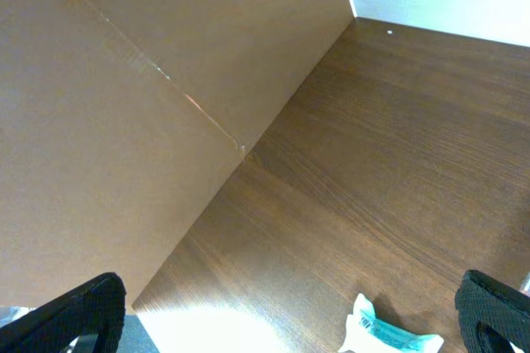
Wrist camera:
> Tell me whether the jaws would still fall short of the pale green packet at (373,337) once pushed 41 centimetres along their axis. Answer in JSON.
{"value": false}
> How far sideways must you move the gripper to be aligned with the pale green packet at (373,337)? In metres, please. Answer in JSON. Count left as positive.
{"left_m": -0.090}
